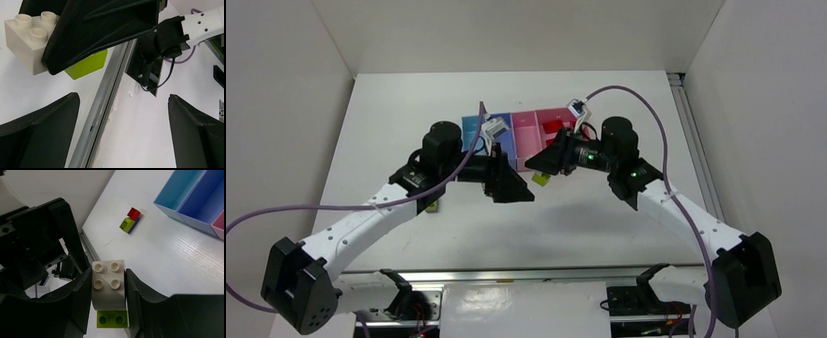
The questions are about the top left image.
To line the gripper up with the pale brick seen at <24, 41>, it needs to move 2.0 inches to the left.
